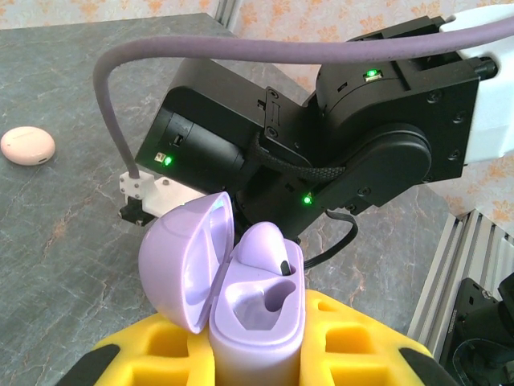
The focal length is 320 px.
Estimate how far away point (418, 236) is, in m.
0.522
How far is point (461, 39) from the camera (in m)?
0.109
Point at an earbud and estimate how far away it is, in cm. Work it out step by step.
Position in the image: (261, 248)
Endpoints: (241, 239), (286, 252)
Size in the image = √((286 - 241)² + (252 - 239)²) = 47 px
Physical size ≈ 1.2 cm
Depth = focal length × physical size / size in the image = 320 × 1.2 / 47 = 8.2 cm
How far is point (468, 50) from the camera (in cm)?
13.2
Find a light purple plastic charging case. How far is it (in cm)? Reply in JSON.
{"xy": [195, 285], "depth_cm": 6.9}
